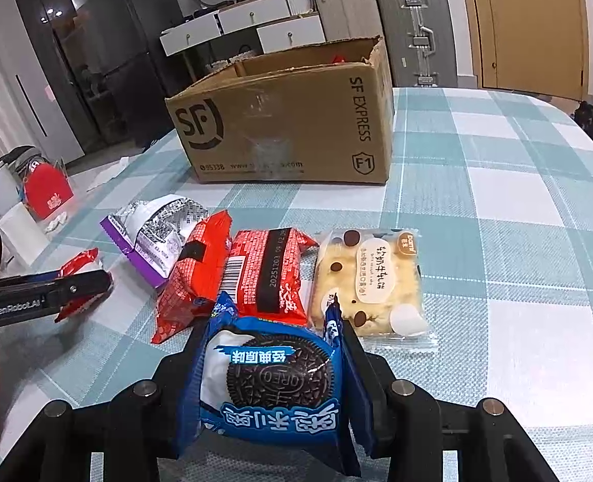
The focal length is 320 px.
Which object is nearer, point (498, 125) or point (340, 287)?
point (340, 287)

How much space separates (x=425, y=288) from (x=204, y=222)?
0.486ft

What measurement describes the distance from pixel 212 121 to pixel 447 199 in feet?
0.767

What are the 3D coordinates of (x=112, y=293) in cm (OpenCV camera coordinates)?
(-16.8, 4.8, 24.9)

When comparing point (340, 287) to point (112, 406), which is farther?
point (340, 287)

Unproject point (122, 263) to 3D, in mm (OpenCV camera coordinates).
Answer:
(-173, 22, 279)

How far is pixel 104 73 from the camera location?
197.3cm

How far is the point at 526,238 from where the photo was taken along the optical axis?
0.641 ft

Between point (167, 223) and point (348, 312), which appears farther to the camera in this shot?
point (167, 223)

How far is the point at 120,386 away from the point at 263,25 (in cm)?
199.2

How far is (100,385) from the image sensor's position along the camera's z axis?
0.580 feet

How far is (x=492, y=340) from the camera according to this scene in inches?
5.90

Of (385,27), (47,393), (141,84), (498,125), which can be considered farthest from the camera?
(141,84)

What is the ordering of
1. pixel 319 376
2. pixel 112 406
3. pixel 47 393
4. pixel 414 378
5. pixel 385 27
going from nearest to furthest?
pixel 112 406 → pixel 319 376 → pixel 414 378 → pixel 47 393 → pixel 385 27

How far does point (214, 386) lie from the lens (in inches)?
3.64

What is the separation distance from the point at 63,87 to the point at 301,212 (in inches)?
129.96

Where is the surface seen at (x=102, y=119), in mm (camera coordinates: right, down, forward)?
(-1790, -1168, 2376)

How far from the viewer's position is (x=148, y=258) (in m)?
0.204

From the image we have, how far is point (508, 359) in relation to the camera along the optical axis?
0.453 feet

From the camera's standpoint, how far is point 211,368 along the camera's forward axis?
94 mm

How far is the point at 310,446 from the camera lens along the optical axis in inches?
3.51

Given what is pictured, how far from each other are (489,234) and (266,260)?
0.168m

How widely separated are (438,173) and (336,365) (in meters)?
0.244
